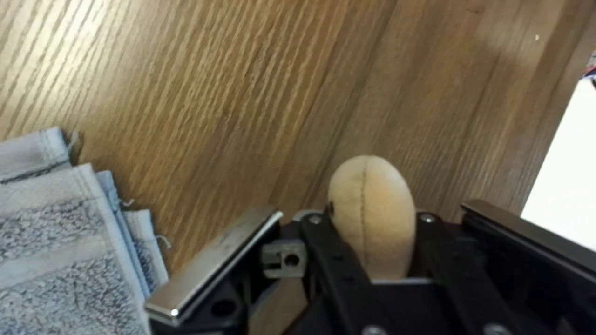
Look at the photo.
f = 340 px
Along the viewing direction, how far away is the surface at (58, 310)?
Looking through the camera, the surface at (58, 310) is about 157 mm away.
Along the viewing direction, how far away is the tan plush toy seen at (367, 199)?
Looking through the camera, the tan plush toy seen at (367, 199) is about 126 mm away.
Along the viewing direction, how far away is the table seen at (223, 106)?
Looking through the camera, the table seen at (223, 106) is about 167 mm away.
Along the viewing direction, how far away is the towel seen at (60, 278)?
Looking through the camera, the towel seen at (60, 278) is about 155 mm away.
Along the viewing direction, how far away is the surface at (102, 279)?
Looking through the camera, the surface at (102, 279) is about 161 mm away.
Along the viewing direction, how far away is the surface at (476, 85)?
Looking through the camera, the surface at (476, 85) is about 205 mm away.
